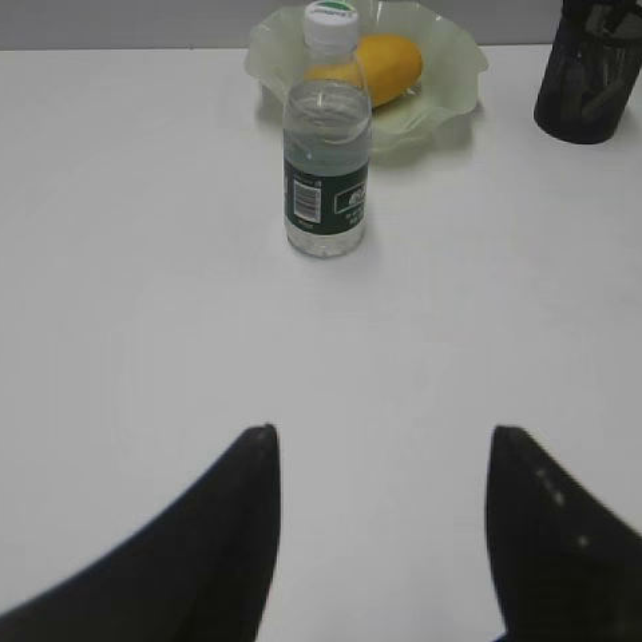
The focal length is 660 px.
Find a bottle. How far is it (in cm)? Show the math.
Pixel: (328, 106)
Opposite edges: (284, 129), (369, 129)
Size in pixels = 369 - 284 = 85 px
Real size: about 5.2 cm
Distance from the camera = focal length * real size / size in pixels = 660 * 5.2 / 85 = 40.4 cm
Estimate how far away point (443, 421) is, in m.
0.383
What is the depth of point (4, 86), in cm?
59.0
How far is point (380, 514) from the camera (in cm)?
34.3
